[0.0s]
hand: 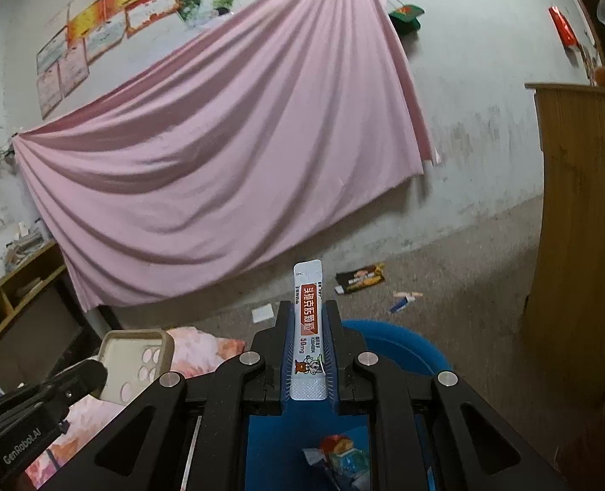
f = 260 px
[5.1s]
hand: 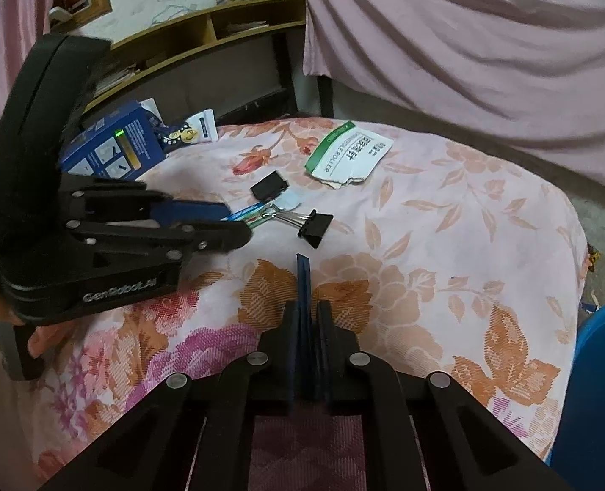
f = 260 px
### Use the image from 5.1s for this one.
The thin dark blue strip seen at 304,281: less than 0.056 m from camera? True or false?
false

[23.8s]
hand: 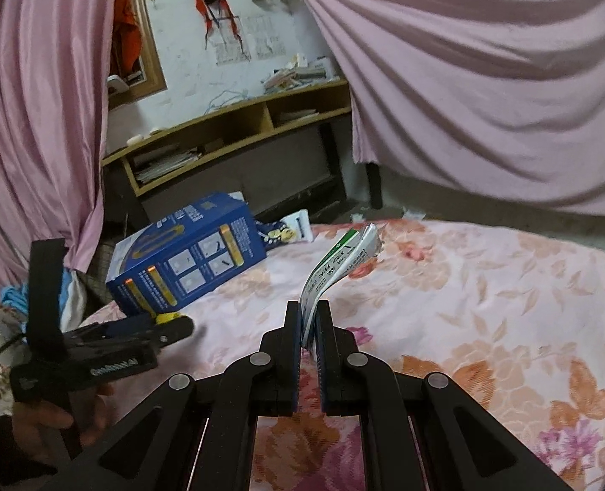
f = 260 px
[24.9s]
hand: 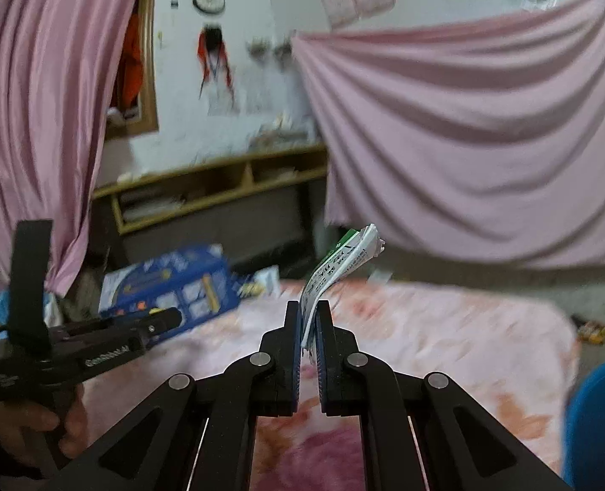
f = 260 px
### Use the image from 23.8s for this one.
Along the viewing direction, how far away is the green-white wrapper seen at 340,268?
approx. 0.108 m

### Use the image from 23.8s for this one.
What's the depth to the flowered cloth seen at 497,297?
approx. 0.186 m

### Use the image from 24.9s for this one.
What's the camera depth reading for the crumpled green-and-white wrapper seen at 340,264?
approx. 0.111 m

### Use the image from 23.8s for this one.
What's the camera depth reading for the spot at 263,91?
approx. 1.162 m

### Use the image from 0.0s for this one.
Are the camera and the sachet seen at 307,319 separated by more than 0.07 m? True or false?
true

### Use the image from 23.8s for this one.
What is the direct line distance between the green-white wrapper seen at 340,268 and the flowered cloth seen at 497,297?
approx. 0.184 m

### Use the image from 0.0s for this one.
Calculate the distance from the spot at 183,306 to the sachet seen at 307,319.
approx. 1.284 m

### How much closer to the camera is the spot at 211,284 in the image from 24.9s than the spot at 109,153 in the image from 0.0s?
0.519 m

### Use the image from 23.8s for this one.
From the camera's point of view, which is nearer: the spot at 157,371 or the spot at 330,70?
the spot at 157,371

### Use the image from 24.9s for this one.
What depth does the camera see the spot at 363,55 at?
approx. 0.918 m

